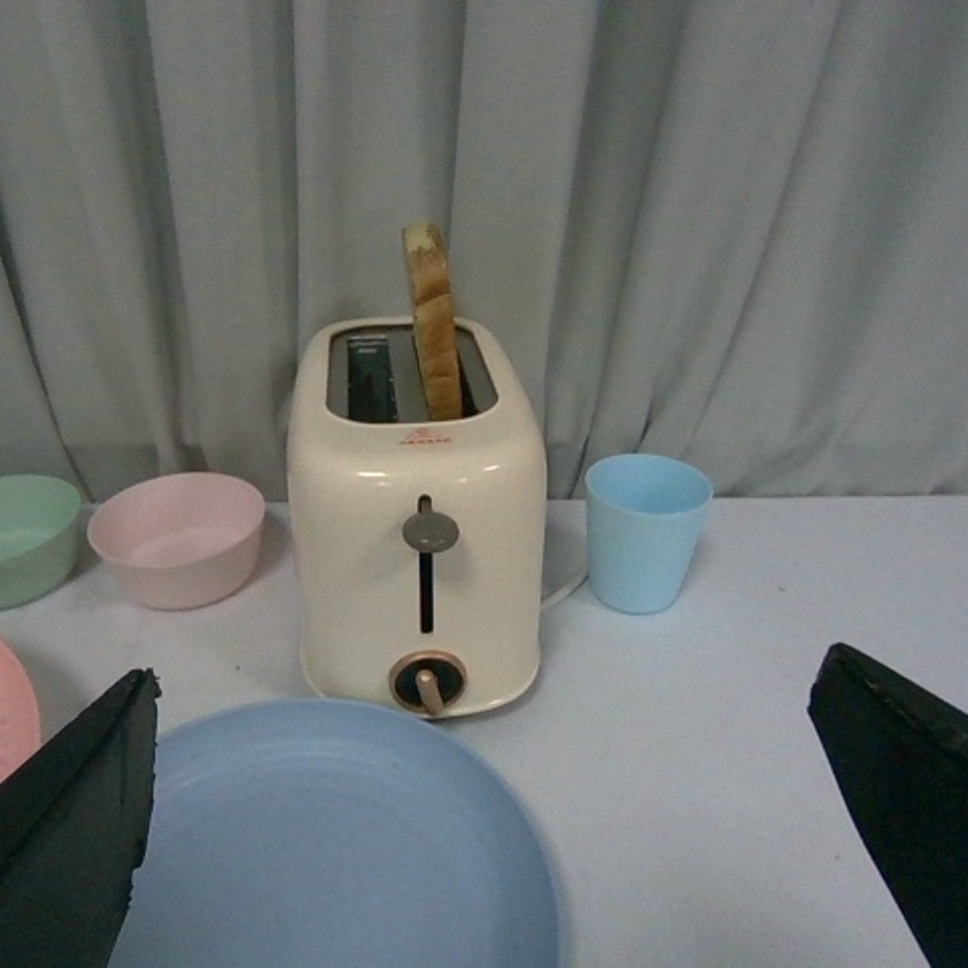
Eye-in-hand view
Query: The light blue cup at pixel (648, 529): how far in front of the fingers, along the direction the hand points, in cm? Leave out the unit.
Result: 32.0
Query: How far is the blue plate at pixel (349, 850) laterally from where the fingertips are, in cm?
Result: left: 2.6
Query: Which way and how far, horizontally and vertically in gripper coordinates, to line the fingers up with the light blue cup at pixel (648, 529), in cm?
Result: right: 14.3, down: 18.3
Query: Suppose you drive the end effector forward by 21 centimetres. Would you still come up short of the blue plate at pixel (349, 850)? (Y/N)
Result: N
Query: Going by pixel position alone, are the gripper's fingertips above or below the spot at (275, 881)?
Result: above
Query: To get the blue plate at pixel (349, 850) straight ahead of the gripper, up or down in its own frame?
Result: down
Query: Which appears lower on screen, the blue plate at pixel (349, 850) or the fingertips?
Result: the blue plate at pixel (349, 850)
